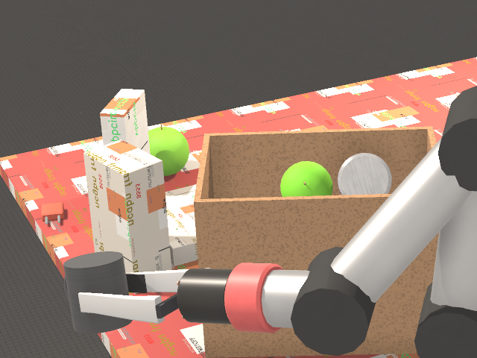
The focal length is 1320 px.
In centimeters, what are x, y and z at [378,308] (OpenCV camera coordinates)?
(17.2, 15.9, 161.5)

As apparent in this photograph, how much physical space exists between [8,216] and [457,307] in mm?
2235

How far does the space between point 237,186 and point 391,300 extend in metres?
0.281

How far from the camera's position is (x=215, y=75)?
423.4 cm

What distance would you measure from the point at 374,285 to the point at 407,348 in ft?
1.241

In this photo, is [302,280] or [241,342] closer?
[302,280]

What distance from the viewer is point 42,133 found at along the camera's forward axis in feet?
12.762

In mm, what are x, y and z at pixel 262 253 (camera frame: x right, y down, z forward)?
(29, 89, 1588)

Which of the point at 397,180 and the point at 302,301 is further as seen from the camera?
the point at 397,180

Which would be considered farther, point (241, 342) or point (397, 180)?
point (397, 180)

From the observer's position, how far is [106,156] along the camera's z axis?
1780 mm

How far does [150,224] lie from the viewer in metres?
1.784

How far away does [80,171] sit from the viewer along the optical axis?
2.171m

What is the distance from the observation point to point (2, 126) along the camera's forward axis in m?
3.951

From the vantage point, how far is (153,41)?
4.557 metres

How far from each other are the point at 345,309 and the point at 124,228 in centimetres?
56.8

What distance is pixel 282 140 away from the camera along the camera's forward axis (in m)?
1.732
